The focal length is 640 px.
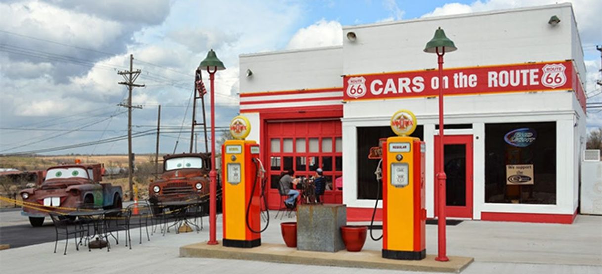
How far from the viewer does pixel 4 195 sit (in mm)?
37094

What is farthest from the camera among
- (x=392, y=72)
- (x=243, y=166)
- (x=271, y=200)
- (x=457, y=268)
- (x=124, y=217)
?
(x=271, y=200)

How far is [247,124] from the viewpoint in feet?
37.5

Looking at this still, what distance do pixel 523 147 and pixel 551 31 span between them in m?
2.76

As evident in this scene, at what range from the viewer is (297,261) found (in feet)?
33.1

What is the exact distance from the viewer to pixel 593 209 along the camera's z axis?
664 inches

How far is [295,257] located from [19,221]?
47.0 feet

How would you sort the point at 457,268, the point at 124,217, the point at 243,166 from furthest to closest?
1. the point at 124,217
2. the point at 243,166
3. the point at 457,268

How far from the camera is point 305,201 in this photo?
1811 centimetres

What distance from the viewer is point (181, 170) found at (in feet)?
70.5

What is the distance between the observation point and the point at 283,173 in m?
18.3

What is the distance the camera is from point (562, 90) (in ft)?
48.7

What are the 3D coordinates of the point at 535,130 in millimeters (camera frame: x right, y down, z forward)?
(5516, -157, 15109)

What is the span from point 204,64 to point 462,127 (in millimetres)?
7206

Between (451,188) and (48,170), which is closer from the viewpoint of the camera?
(451,188)

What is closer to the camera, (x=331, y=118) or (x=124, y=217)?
(x=124, y=217)

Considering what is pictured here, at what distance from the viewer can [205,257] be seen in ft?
36.1

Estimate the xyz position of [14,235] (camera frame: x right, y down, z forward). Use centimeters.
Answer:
(-721, 248, 1614)

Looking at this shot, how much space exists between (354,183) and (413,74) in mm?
3213

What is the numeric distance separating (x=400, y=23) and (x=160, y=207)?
8626 mm

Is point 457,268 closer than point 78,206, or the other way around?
point 457,268

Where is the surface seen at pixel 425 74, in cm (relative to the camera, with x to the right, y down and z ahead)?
(314, -157, 1619)

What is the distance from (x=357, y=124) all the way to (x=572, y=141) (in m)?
5.23
